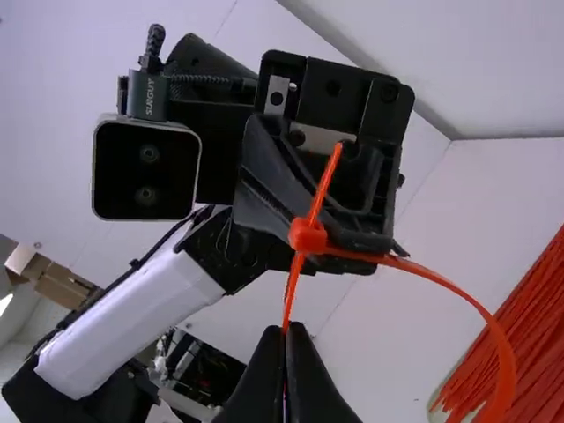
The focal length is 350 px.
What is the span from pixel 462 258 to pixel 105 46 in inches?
32.77

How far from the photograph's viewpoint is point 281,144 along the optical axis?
0.127 meters

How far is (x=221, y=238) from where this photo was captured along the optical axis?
25.0 centimetres

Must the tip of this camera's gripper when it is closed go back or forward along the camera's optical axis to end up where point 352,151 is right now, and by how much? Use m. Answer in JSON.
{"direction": "forward", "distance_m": 0.045}

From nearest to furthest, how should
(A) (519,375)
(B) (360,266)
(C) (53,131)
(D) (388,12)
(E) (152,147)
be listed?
1. (B) (360,266)
2. (E) (152,147)
3. (A) (519,375)
4. (D) (388,12)
5. (C) (53,131)

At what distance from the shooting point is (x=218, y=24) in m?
0.745

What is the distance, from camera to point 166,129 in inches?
5.56

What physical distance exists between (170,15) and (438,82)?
586 mm

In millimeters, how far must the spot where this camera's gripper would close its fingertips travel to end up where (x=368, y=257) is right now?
33

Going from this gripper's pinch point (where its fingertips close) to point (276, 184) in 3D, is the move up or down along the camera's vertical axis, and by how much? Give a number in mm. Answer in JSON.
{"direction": "up", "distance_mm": 45}

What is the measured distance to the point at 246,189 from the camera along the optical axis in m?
0.142

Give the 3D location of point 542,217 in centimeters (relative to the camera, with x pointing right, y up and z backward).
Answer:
(39.9, -0.3, -52.6)

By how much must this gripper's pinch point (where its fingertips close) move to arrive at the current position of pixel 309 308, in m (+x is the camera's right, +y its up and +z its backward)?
(0.068, -0.206, -0.796)

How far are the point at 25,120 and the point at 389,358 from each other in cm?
89.0

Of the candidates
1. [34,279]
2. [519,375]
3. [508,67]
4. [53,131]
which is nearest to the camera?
[519,375]

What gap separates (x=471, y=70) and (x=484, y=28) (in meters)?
0.114

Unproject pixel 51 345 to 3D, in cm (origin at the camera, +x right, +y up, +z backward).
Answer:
(-20.3, -11.4, -29.9)

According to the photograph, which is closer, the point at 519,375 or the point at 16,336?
the point at 519,375

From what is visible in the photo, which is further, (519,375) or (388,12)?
(388,12)

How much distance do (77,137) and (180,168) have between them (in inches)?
29.36

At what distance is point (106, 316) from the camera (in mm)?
280

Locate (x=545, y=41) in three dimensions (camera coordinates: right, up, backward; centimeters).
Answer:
(35.9, 23.7, -46.8)

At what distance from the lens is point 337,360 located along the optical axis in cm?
76.5

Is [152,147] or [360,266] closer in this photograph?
[360,266]

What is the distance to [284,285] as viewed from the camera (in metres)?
0.868

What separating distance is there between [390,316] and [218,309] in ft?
1.360

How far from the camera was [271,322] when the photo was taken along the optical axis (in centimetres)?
88.2
